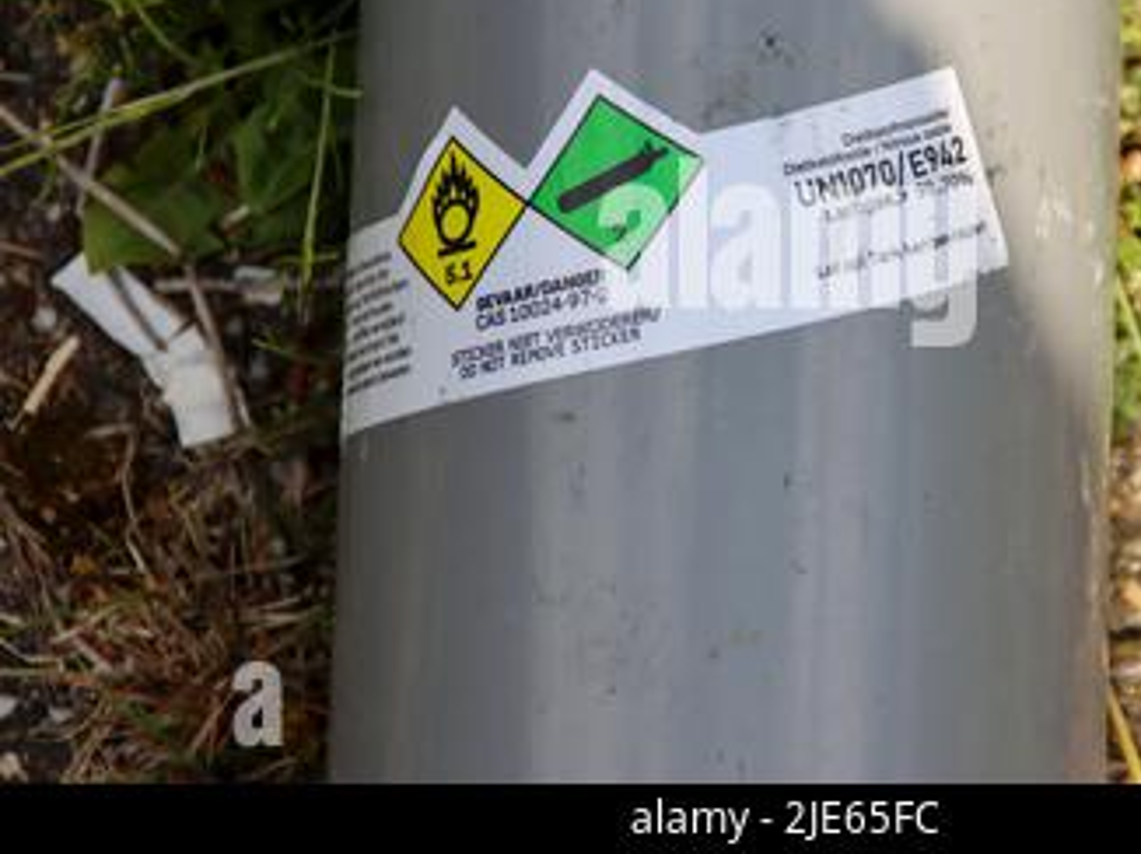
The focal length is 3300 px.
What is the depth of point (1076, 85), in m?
0.565
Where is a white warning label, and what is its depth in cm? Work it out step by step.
Location: (659, 239)
Edge pixels: (351, 309), (981, 169)
Apparent size = √((981 - 351)² + (309 - 169)²) = 645 px
Real size ≈ 10.5 cm
Distance from the camera = focal length × real size / apparent size = 3300 × 10.5 / 645 = 53.7 cm
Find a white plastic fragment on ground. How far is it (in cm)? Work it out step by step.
Location: (155, 348)
Edge pixels: (75, 260), (232, 432)
Apparent size = √((232 - 75)² + (432 - 260)²) = 233 px
Real size ≈ 4.7 cm
Distance from the camera = focal length × real size / apparent size = 3300 × 4.7 / 233 = 66.6 cm
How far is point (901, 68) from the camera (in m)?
0.540
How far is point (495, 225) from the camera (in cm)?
54.5
